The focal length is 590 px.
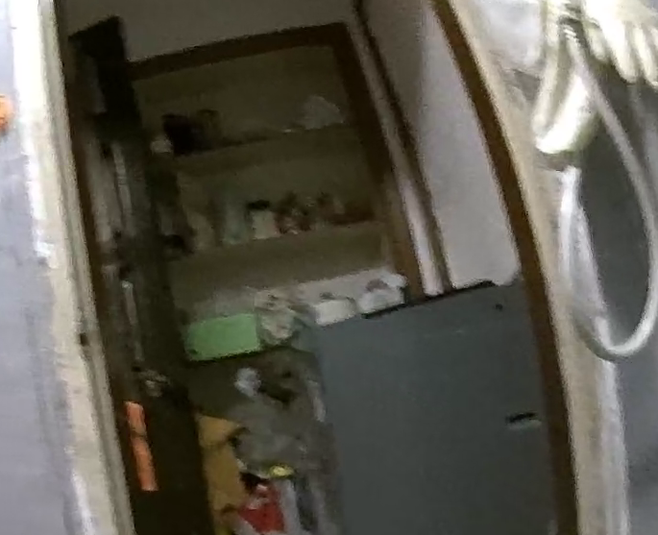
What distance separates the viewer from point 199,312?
1985 mm

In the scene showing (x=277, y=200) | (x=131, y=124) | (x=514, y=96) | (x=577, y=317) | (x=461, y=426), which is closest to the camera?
(x=577, y=317)

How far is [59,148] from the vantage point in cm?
81.2

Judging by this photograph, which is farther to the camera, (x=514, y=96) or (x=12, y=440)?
(x=514, y=96)

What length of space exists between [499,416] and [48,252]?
34.58 inches

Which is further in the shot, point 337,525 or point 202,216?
point 202,216

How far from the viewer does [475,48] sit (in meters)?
0.91

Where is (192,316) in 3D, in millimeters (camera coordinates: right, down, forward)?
(-463, 164, 1972)

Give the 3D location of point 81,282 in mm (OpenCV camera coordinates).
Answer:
(-341, 13, 773)

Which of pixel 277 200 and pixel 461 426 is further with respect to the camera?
pixel 277 200

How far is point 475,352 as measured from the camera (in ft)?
3.78

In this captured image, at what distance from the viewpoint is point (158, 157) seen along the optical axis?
2.09m

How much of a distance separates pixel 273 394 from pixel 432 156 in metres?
0.88

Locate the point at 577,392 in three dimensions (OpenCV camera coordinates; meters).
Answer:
(0.368, 0.156, 0.795)

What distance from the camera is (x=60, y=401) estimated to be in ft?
2.32

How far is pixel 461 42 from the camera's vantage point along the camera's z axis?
953 millimetres

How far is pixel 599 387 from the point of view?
0.77m

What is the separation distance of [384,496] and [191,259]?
1.23 metres

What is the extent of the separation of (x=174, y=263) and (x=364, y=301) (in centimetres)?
66.8

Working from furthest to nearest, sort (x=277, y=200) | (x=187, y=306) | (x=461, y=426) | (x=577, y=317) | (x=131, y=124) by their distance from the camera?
1. (x=277, y=200)
2. (x=187, y=306)
3. (x=131, y=124)
4. (x=461, y=426)
5. (x=577, y=317)

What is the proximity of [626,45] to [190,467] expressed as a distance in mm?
1399

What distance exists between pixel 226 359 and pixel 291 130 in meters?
0.87

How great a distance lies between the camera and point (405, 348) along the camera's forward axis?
1.13 metres
